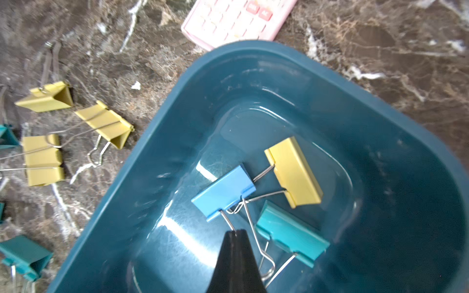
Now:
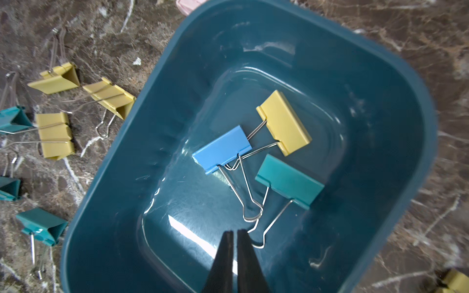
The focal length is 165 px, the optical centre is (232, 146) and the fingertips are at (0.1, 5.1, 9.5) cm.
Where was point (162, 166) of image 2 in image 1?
[159, 205]
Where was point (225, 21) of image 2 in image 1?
[235, 67]
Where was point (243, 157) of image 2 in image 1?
[246, 201]
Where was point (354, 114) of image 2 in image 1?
[372, 174]
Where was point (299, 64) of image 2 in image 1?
[315, 114]
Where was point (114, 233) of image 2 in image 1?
[104, 279]
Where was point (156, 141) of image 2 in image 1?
[154, 182]
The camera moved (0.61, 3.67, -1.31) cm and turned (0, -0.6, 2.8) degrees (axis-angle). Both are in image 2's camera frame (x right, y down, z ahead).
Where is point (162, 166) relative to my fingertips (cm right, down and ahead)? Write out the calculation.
Match in image 1: (159, 205)
Lens distortion: small
With the camera's turn undone = (159, 205) rotated by (0, 0.6, -2.8) degrees = (164, 208)
Disparity in y = 208 - 166 = 42 px
Pixels from centre = 208 - 146 = 62 px
Depth = (focal length * move down - pixels from centre * move ahead) / disparity = (165 * 3.67 - 62 * (-1.31)) / 42 = (605.55 - (-81.22)) / 42 = 686.77 / 42 = 16.4 cm
Right of the camera: about -6.9 cm
Down from the camera: about 1.8 cm
From the fingertips = (right, down, depth) - fingertips = (-6.9, 1.8, 16.4) - (0.1, 5.1, 9.5) = (-7.0, -3.3, 6.9) cm
If I closed now, would that point be between the fingertips? no
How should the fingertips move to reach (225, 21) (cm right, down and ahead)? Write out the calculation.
Match in image 1: (235, 67)
Lens distortion: small
With the camera's turn undone = (235, 67) rotated by (0, 0.6, -2.8) degrees = (233, 67)
Disparity in y = 67 - 21 = 46 px
Pixels from centre = 67 - 146 = -79 px
Depth = (focal length * move down - pixels from centre * move ahead) / disparity = (165 * 3.67 - (-79) * (-1.31)) / 46 = (605.55 - 103.49) / 46 = 502.06 / 46 = 10.9 cm
Right of the camera: about -0.5 cm
Down from the camera: about -7.8 cm
From the fingertips = (right, down, depth) - fingertips = (-0.5, -7.8, 10.9) - (0.1, 5.1, 9.5) = (-0.6, -12.9, 1.4) cm
If I closed now, would that point be between the fingertips? no
